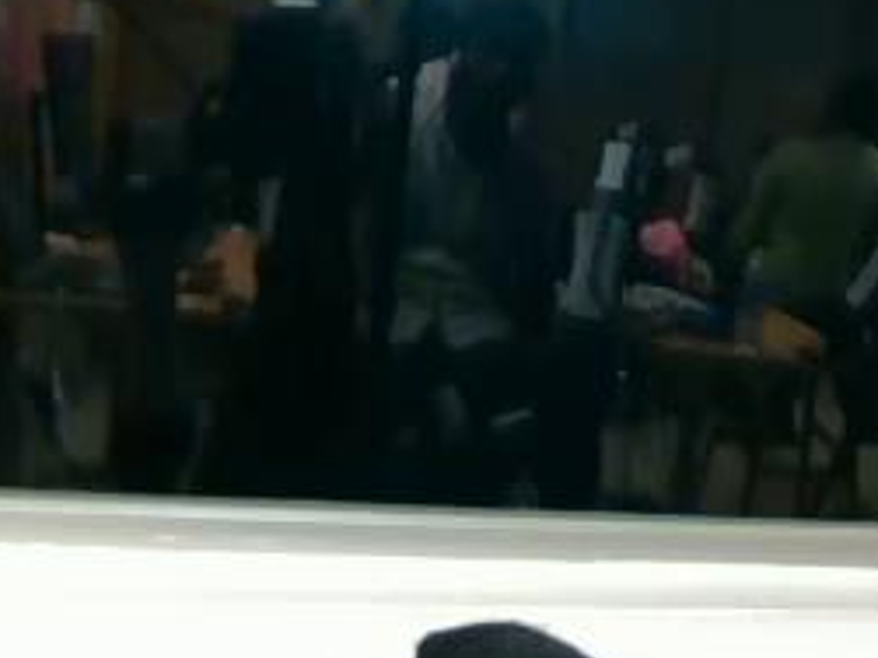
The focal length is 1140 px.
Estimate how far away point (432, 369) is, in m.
0.507
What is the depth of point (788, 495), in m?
0.579
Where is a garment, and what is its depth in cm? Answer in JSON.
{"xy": [823, 176], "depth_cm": 53.8}
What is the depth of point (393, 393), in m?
0.505
